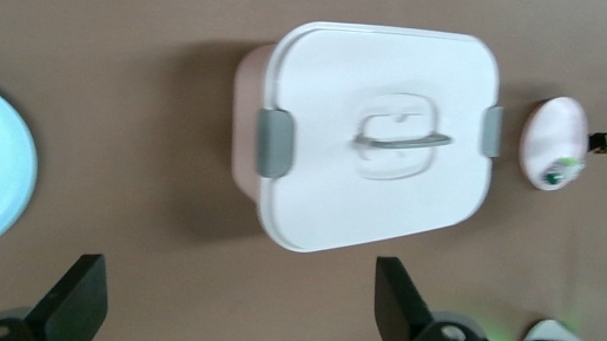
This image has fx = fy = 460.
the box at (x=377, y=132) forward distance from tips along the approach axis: 32.9 cm.
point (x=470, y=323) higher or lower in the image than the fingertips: Lower.
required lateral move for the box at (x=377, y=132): Right.
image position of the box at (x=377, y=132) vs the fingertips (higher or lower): Higher.
